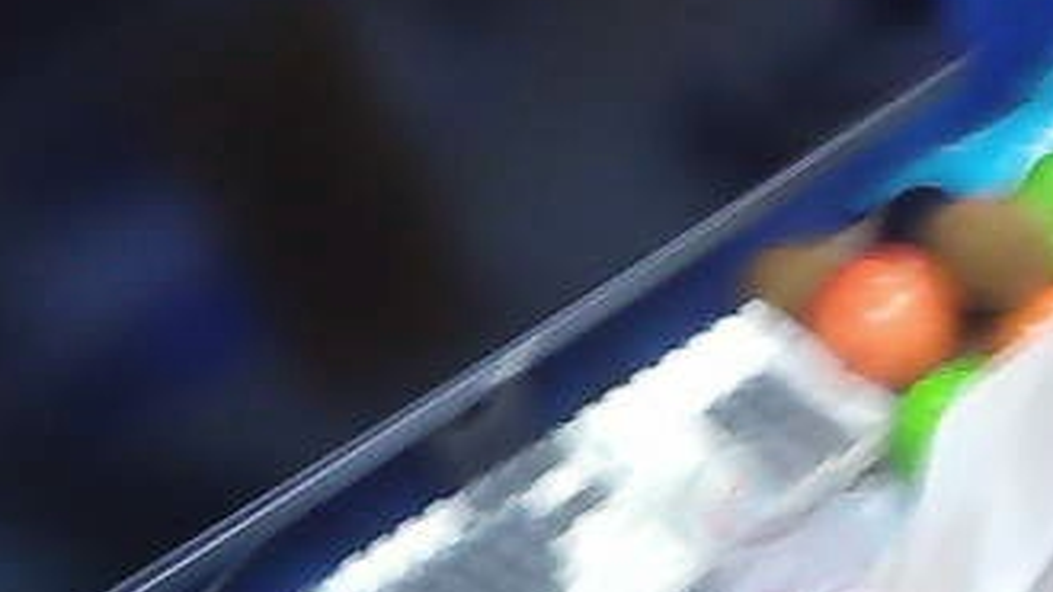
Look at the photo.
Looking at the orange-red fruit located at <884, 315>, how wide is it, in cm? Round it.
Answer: I'd say 7cm.
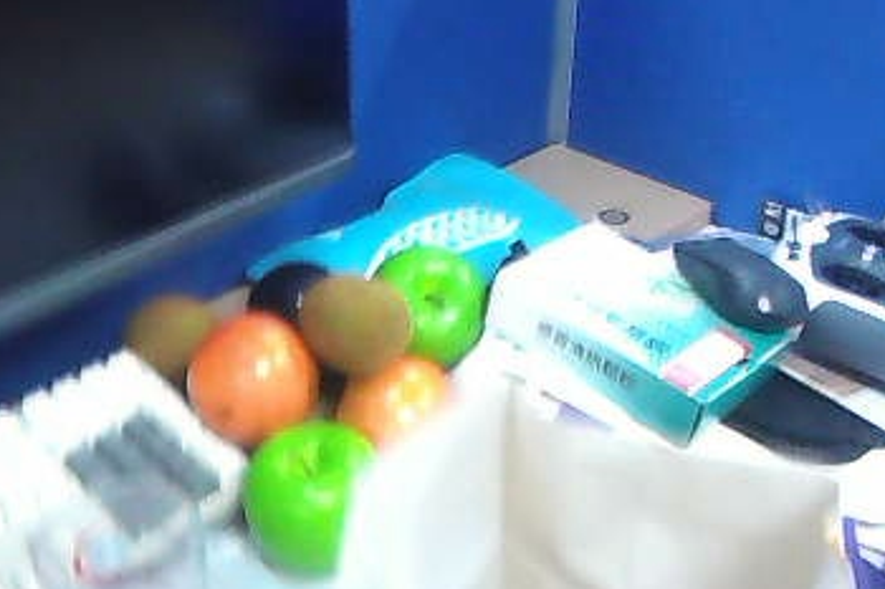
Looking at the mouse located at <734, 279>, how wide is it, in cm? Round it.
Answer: I'd say 5cm.
